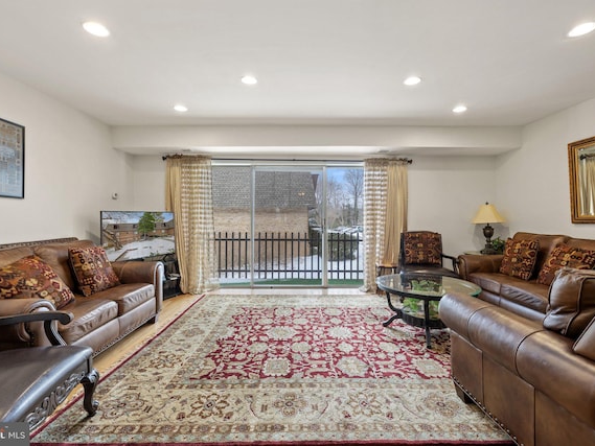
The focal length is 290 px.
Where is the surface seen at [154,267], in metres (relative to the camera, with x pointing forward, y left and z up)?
(3.11, 1.57, -0.49)

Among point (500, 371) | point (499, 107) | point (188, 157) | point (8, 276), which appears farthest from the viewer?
point (188, 157)

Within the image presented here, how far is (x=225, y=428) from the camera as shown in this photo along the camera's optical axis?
1553 millimetres

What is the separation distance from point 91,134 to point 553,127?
5.91 meters

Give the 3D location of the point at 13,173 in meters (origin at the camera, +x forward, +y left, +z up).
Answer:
(2.61, 2.64, 0.46)

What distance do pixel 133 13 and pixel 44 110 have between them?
1.98m

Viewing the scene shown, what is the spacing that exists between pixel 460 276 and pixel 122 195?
4939mm

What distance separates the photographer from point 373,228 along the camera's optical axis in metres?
4.56

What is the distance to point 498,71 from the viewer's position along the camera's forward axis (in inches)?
103

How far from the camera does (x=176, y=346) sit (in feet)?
8.35

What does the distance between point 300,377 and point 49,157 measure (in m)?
3.40

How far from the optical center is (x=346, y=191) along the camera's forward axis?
4815 mm

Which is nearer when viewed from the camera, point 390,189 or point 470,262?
point 470,262

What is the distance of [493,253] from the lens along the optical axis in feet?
13.8

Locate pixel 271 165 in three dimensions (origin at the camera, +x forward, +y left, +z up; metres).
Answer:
(4.69, 0.43, 0.94)

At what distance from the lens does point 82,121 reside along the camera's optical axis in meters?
3.51

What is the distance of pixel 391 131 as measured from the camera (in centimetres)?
408

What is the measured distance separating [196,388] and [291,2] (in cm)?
255

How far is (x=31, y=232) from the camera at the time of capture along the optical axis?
2.82 metres

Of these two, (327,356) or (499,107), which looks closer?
(327,356)

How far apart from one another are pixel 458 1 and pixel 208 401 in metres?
2.90

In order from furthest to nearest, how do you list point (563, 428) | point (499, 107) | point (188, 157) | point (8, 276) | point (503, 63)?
point (188, 157) → point (499, 107) → point (503, 63) → point (8, 276) → point (563, 428)

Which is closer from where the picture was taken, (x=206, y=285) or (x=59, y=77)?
(x=59, y=77)
